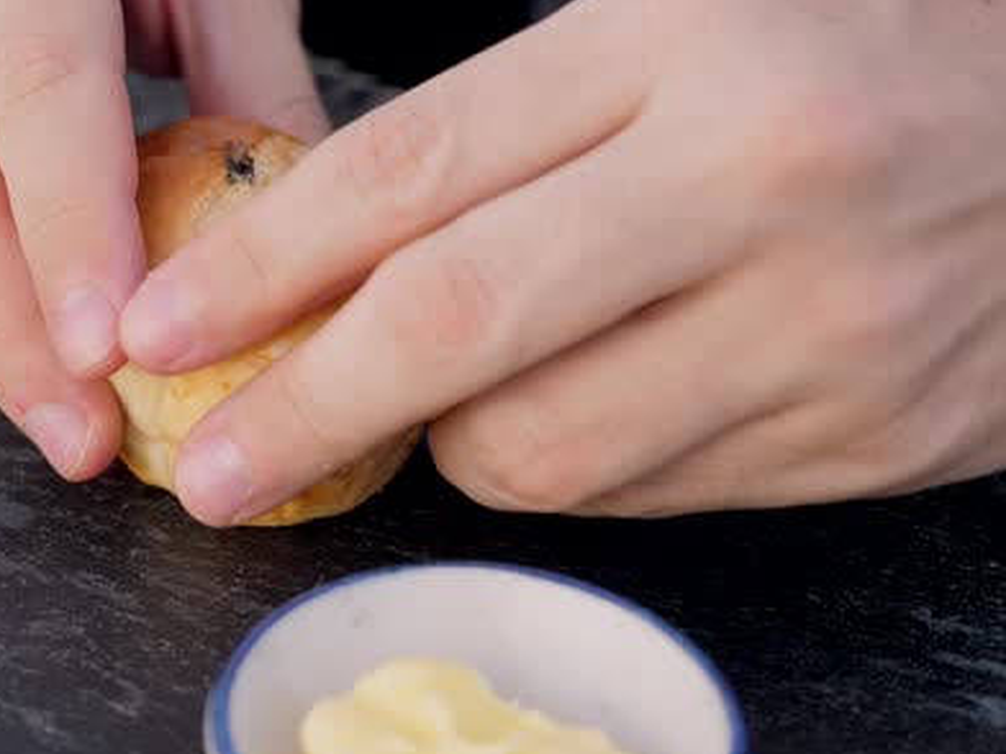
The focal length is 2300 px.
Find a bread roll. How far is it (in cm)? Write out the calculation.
Pixel: (178, 401)
Opposite edges: (183, 124), (265, 524)
Size in the image = √((265 - 183)² + (524 - 124)²) = 408 px
True size ≈ 6.4 cm
Distance = focal length · true size / size in the image = 2300 · 6.4 / 408 = 36.1 cm
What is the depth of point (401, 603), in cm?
30.1
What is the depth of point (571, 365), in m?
0.32
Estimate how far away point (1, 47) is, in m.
0.36
